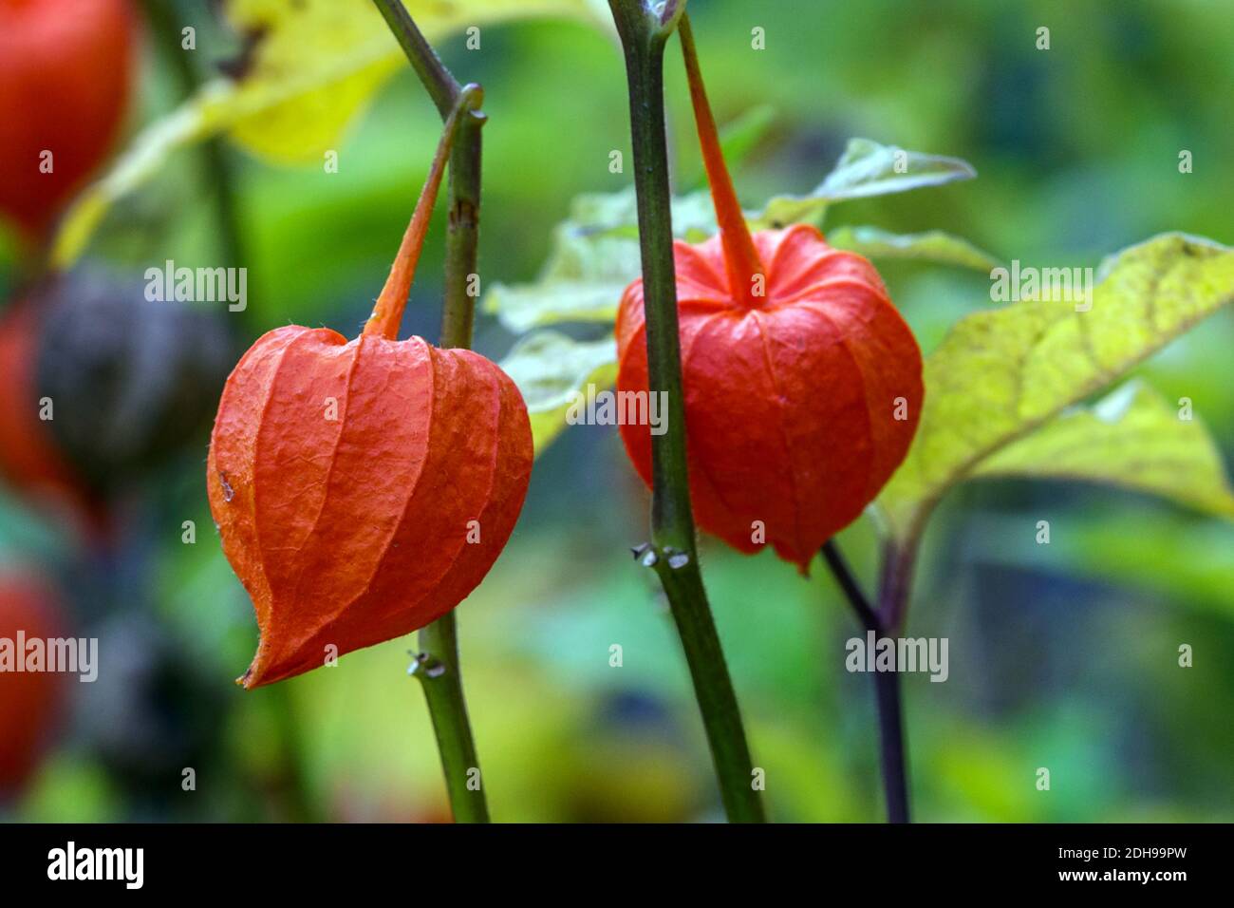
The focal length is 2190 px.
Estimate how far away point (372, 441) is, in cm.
29.7
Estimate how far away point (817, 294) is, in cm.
33.6
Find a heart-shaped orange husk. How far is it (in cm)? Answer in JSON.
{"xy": [365, 477], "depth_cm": 29.7}
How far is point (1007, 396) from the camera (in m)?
0.39
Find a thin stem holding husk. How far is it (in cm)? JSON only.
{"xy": [416, 229], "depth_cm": 31.0}
